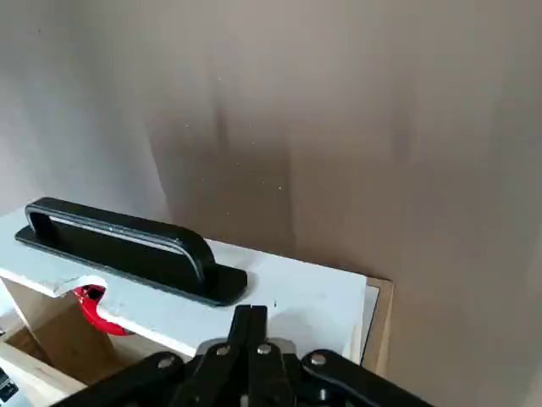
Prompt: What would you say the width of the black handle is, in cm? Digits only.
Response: 3.7

